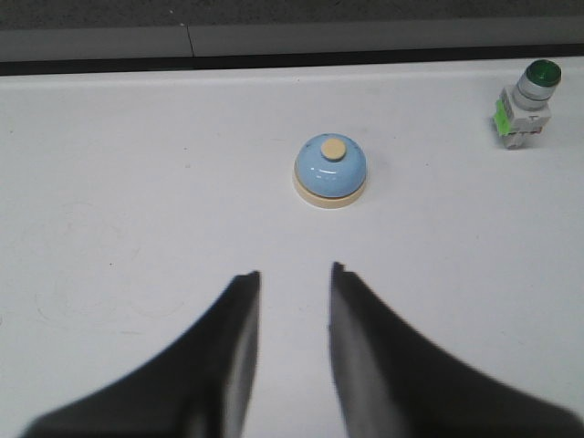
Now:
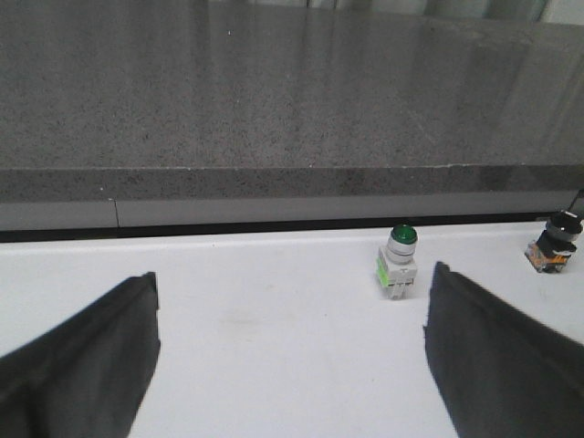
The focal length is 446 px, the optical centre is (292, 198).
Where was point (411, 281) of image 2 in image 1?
[537, 130]
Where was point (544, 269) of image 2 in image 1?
out of view
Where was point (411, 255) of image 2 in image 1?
[546, 100]
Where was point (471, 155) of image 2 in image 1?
out of view
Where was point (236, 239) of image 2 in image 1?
[325, 73]
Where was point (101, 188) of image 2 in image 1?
[171, 11]
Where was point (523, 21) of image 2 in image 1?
out of view
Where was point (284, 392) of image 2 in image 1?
[380, 246]
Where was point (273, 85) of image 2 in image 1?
out of view
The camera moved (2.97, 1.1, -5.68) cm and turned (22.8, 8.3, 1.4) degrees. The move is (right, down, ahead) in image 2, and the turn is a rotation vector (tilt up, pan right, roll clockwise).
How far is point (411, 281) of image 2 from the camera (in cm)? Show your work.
Match in image 1: (537, 130)
Lens distortion: small
Without the rotation = (537, 130) rotated by (-22.8, -8.3, -1.4) degrees = (462, 304)
Parallax in x = 462 - 411 = 51 px
Pixels from centre = 462 - 292 = 170 px
Depth = (focal length * move right - pixels from centre * move ahead) / parallax = (446 * 2.97 - 170 * (-5.68)) / 51 = (1324.62 - (-965.6)) / 51 = 2290.22 / 51 = 44.9 cm
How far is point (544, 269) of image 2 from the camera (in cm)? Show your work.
Match in image 1: out of view, so can't triangulate
Depth ≈ 52.4 cm
